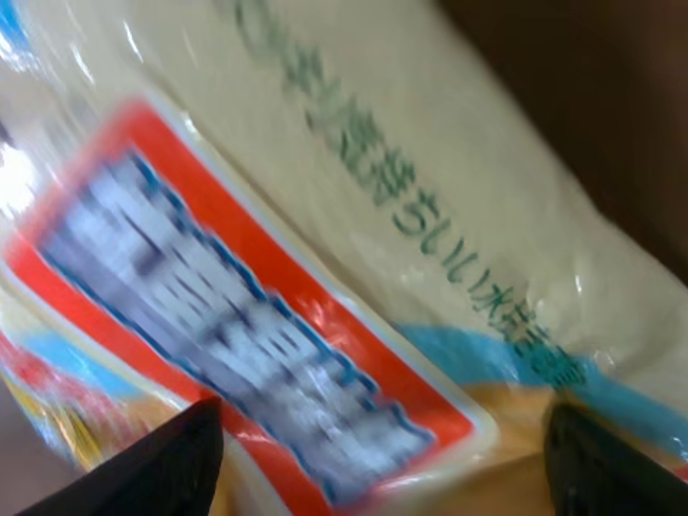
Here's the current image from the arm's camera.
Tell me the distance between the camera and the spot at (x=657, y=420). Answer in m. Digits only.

0.085

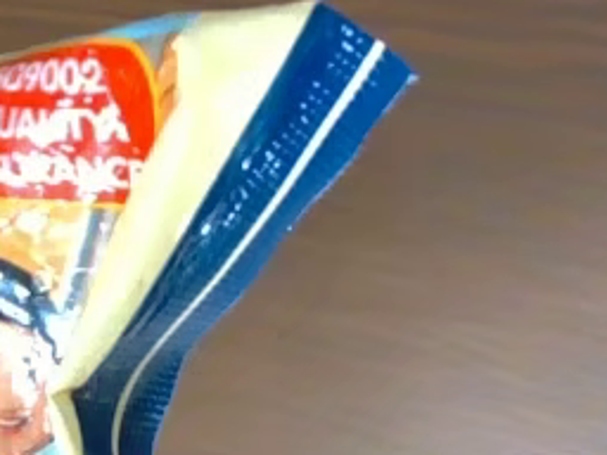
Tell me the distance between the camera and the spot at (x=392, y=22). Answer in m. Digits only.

0.213

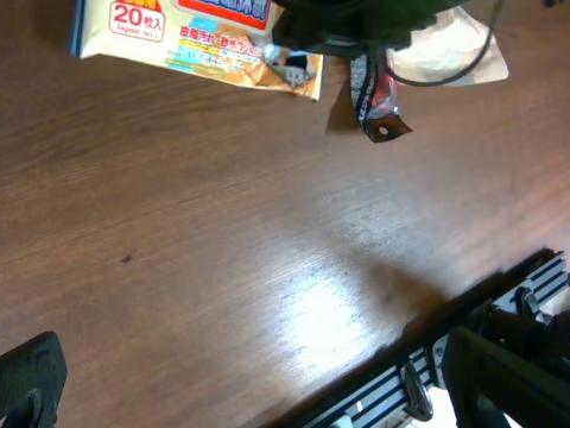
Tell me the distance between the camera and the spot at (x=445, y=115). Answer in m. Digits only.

0.487

